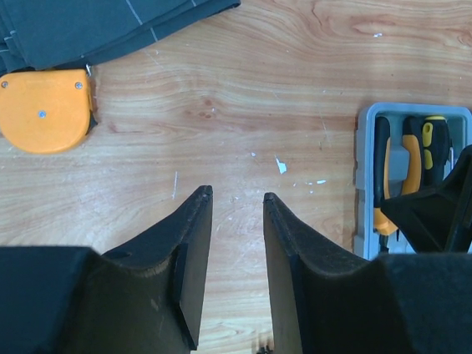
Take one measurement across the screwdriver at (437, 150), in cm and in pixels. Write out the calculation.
True size ≈ 2.4 cm
Opposite edges: (424, 151), (450, 150)
Size in the image = √((450 − 424)² + (151 − 150)²) = 26 px
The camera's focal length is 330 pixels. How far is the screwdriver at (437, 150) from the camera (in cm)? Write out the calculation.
Depth = focal length × true size ÷ size in the image = 330 × 2.4 ÷ 26 = 30.5 cm
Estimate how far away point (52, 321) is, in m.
0.031
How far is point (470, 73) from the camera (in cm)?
34.2
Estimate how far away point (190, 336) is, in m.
0.090
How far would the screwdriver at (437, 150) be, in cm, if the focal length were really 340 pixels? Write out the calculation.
Depth = focal length × true size ÷ size in the image = 340 × 2.4 ÷ 26 = 31.4 cm
